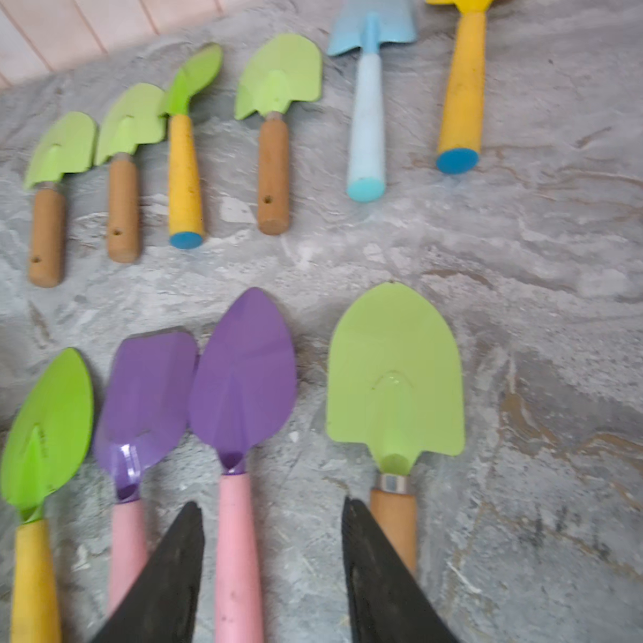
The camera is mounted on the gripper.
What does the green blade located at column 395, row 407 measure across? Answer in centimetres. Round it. Close to 7 cm.
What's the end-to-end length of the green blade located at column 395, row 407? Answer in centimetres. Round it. I'd guess 11 cm.
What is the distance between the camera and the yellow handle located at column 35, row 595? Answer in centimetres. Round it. Somewhere near 20 cm.
